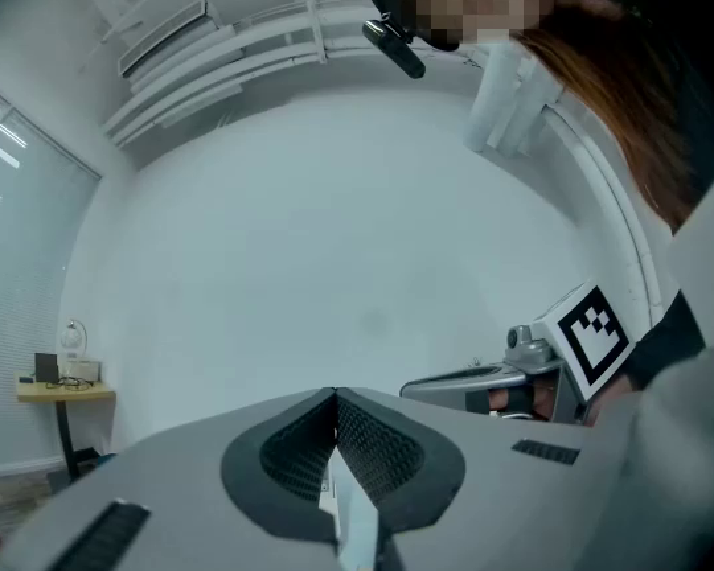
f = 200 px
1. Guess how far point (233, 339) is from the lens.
~66.8 cm.
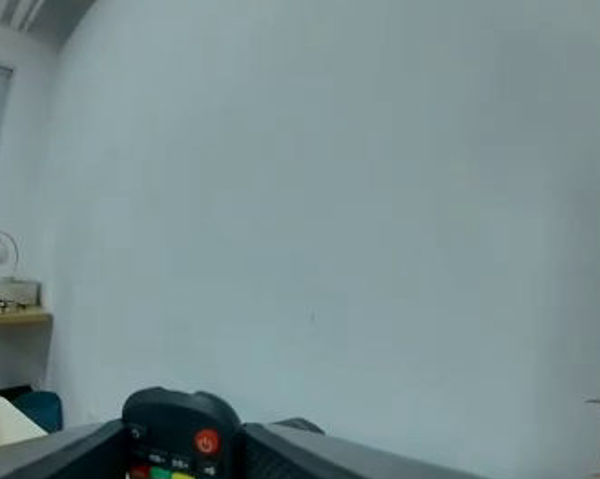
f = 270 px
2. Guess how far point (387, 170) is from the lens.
~41.8 cm.
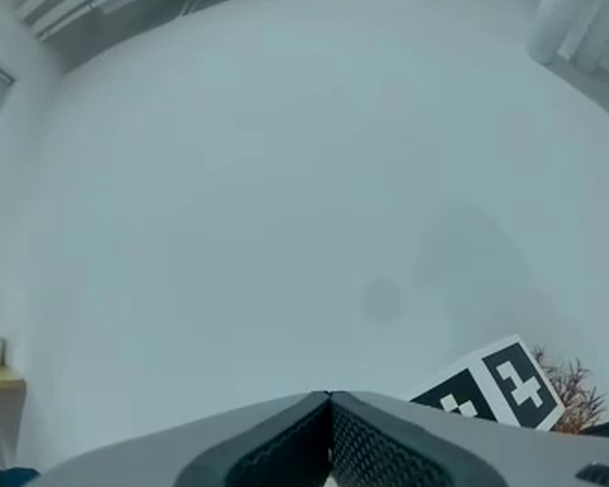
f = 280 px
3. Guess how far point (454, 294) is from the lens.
~60.5 cm.
